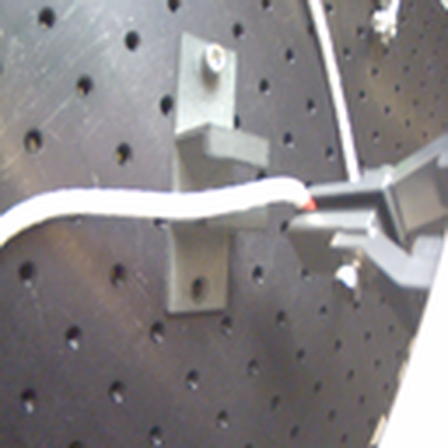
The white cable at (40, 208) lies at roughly 112 millimeters from the camera.
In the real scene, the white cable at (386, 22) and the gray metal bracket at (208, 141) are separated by 179 millimeters, point to point.
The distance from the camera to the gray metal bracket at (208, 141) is 126 millimeters.
